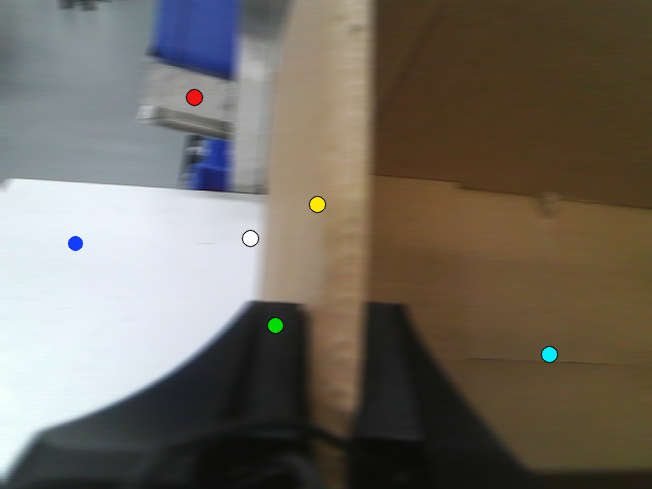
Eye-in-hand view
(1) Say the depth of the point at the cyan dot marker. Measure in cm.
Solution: About 36 cm
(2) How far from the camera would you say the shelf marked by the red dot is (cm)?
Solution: About 75 cm
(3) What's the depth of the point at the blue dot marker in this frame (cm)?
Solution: About 68 cm
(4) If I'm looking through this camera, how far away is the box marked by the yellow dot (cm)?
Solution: About 10 cm
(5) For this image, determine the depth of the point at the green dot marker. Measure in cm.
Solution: About 10 cm
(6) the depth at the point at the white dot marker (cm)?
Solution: About 75 cm
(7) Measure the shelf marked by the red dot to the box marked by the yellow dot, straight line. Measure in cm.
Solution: About 69 cm
